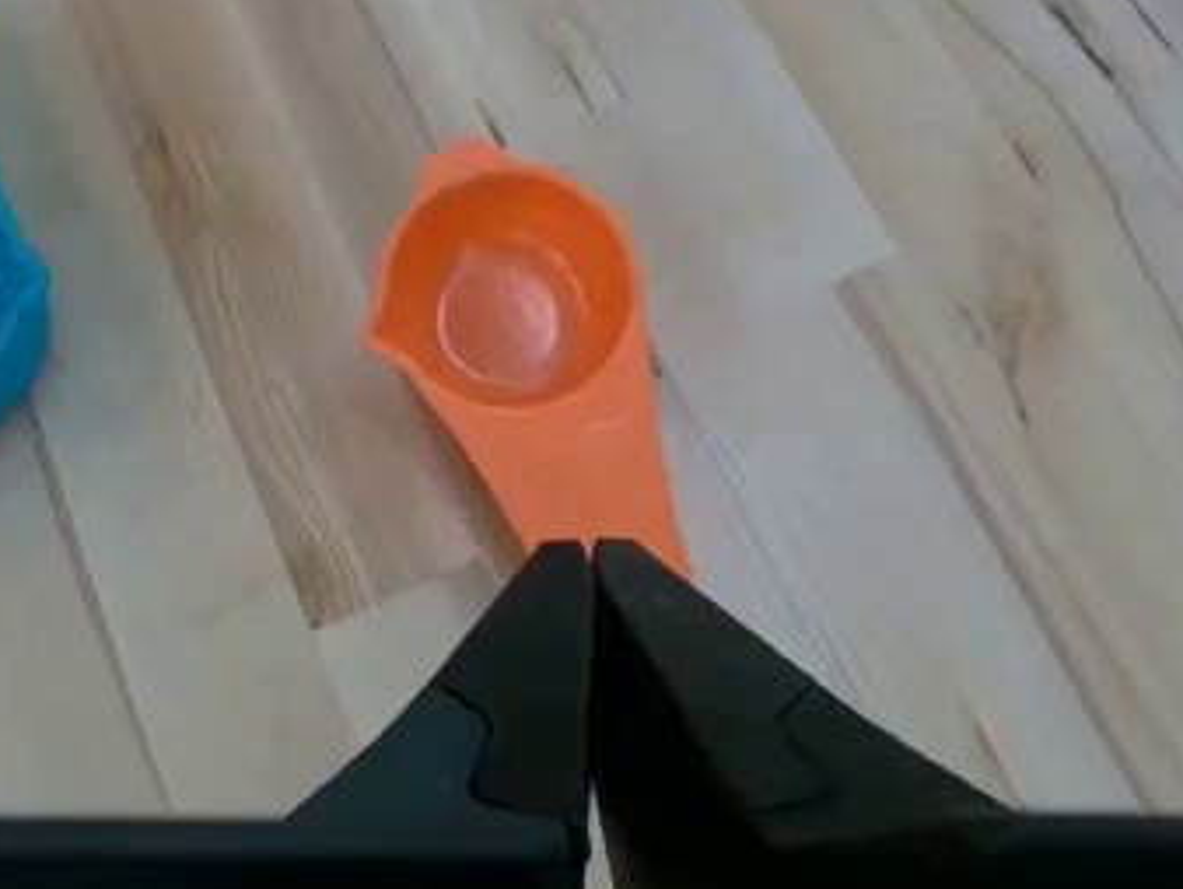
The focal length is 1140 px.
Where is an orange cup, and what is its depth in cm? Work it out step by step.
Position in the image: (509, 306)
Edge pixels: (415, 384), (650, 344)
Apparent size = sqrt((650 - 415)**2 + (384 - 344)**2) = 238 px
Actual size ~ 5.4 cm
Distance from the camera = focal length * actual size / apparent size = 1140 * 5.4 / 238 = 25.9 cm
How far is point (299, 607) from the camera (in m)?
0.27
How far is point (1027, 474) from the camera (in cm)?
27.6
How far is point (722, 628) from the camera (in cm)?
8.4
